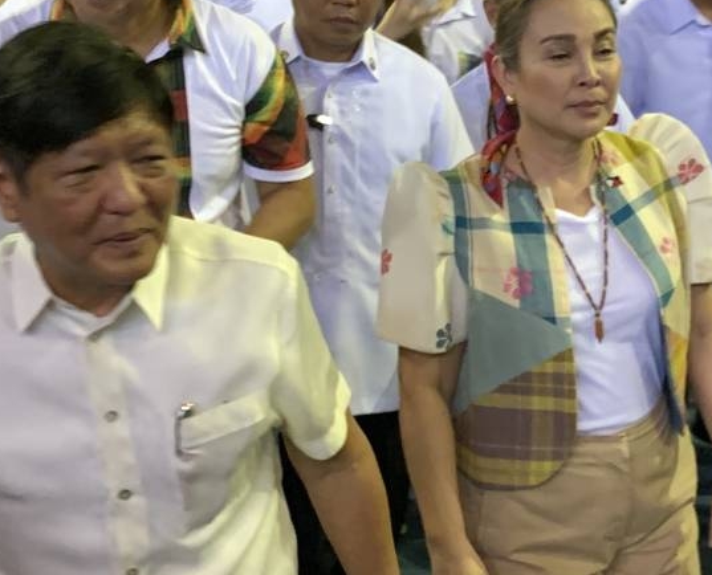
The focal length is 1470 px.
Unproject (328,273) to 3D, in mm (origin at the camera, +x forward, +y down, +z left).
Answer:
(2802, -26, 51)

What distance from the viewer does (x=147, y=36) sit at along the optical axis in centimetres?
255

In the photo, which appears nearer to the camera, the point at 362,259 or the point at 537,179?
the point at 537,179

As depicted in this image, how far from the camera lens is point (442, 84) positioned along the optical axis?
9.33 feet

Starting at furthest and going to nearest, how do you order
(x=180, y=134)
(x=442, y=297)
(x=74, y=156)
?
1. (x=180, y=134)
2. (x=442, y=297)
3. (x=74, y=156)

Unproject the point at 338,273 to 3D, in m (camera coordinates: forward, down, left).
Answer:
(2.80, -0.03, 0.03)

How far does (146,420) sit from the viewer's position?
1624mm

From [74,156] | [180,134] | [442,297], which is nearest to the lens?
[74,156]

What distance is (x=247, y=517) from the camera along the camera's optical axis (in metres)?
1.74

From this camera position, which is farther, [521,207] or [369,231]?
[369,231]

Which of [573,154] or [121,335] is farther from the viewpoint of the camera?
[573,154]

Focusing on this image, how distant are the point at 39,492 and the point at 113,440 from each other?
98 mm

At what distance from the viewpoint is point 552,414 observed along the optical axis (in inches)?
83.6

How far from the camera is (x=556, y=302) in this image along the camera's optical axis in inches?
83.1

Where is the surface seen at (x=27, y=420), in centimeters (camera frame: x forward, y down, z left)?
(162, 14, 35)

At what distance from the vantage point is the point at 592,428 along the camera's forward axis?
2.15 meters

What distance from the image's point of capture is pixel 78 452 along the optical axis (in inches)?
63.7

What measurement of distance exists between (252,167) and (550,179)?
0.66 meters

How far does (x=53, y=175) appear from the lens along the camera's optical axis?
5.16ft

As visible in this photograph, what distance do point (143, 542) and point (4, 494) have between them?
6.1 inches

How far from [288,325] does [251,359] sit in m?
0.07

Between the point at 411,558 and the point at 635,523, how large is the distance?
1648 millimetres

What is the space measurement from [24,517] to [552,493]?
0.81 m
